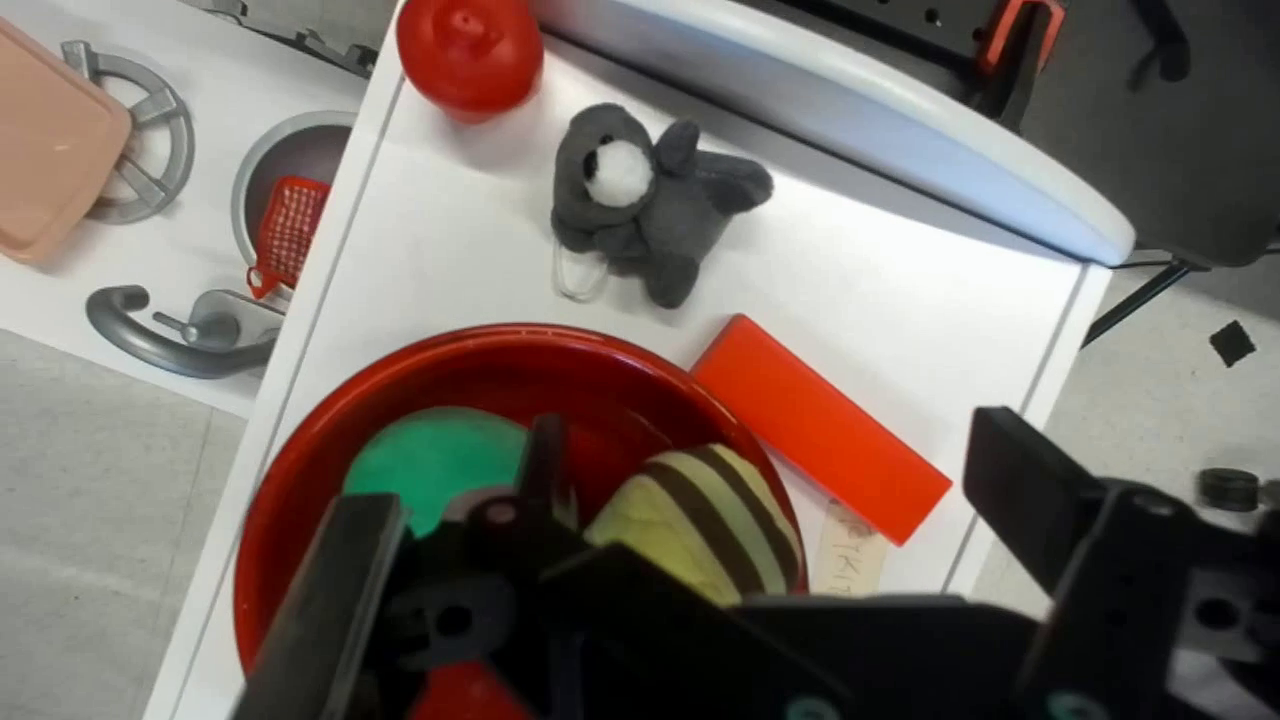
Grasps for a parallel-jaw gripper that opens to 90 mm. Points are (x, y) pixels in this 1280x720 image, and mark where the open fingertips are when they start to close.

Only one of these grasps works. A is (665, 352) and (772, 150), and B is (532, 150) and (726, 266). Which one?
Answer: B

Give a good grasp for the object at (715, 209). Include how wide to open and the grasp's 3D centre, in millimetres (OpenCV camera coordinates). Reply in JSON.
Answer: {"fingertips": [[563, 103], [729, 260]], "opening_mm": 73, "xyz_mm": [3, -57, 235]}

